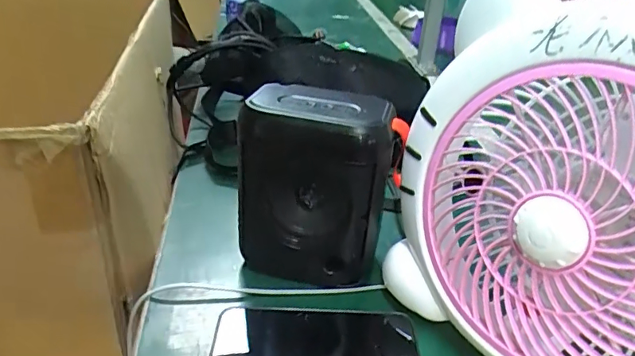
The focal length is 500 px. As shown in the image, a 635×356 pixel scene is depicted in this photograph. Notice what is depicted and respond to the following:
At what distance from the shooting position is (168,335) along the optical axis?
37.9cm

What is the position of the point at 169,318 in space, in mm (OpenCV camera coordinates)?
(-117, 111, 397)

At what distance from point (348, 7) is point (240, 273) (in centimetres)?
61.6

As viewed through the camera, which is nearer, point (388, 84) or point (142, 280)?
point (142, 280)

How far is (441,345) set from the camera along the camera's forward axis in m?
0.377

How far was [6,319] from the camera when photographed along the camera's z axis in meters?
0.406

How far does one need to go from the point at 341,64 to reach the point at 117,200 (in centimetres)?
34.8

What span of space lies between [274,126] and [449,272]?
170mm

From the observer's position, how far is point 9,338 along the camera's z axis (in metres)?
0.418

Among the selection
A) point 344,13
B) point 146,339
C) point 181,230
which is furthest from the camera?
point 344,13

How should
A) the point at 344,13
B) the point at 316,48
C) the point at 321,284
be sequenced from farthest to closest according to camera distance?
the point at 344,13, the point at 316,48, the point at 321,284

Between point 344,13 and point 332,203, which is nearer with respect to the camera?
point 332,203

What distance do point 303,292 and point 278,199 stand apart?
8.1 cm

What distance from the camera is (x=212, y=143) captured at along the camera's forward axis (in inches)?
23.46

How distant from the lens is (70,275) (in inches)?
15.65

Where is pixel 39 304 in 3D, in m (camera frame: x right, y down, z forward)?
(-0.225, 0.103, 0.406)

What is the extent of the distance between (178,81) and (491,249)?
0.476 m

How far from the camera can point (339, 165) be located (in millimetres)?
386

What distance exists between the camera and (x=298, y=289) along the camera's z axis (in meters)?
0.422

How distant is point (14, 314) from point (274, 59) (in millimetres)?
377

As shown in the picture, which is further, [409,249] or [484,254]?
[409,249]

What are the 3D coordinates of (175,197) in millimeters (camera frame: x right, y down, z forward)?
(-153, 21, 540)

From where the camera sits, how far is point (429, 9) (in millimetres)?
877
